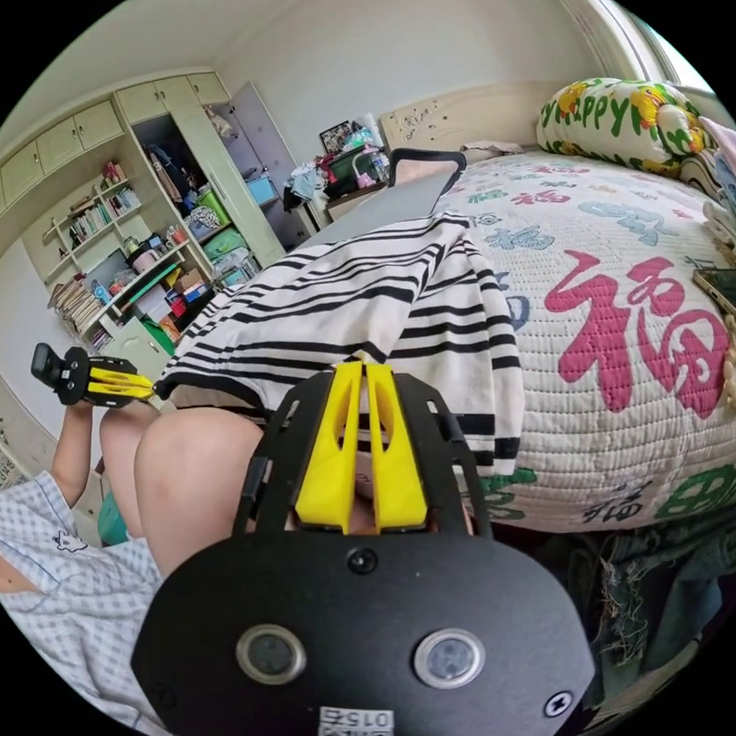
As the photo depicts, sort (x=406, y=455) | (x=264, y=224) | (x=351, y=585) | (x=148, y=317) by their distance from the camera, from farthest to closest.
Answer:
(x=264, y=224)
(x=148, y=317)
(x=406, y=455)
(x=351, y=585)

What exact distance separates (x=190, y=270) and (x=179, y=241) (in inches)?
11.34

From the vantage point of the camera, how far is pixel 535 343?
151mm

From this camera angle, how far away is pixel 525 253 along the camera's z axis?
0.222 metres

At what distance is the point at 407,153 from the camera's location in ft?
4.034

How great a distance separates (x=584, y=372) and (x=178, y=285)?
2586mm

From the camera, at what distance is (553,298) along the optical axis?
0.538 feet

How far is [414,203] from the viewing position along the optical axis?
1.902 ft

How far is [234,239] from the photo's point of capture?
202.0 cm

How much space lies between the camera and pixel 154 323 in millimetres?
1654

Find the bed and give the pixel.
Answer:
[646, 364]

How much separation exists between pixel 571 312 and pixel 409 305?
0.132 metres

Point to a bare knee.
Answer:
(190, 470)

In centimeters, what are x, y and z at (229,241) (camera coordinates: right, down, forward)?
(-133.1, -121.5, 199.6)

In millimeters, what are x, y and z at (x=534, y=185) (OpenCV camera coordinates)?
(373, -408, 389)

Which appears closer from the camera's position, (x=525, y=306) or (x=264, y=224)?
(x=525, y=306)

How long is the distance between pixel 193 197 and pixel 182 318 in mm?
1165

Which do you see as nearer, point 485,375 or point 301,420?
point 301,420

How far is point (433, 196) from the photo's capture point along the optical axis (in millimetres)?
586
